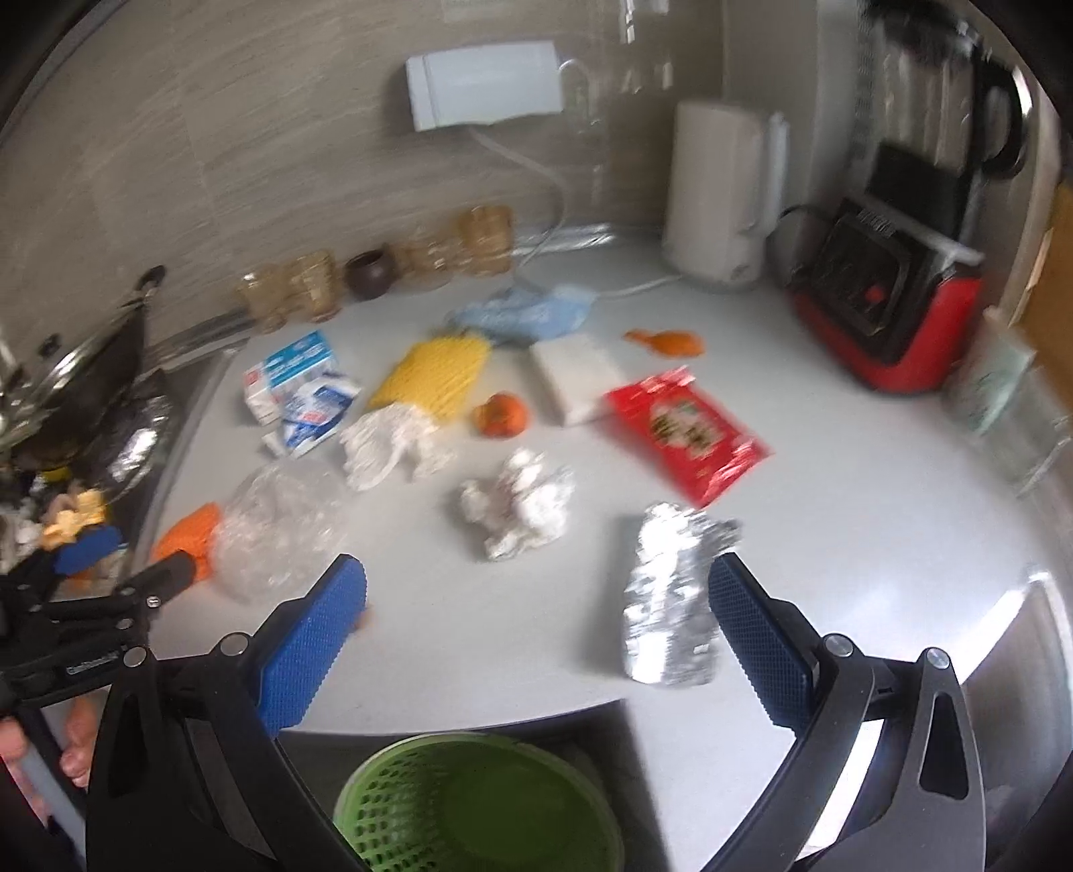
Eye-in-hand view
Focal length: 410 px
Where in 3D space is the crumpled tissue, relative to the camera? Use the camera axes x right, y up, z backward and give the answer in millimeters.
(-9, -43, -241)
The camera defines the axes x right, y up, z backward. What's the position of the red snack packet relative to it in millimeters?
(118, 9, -312)
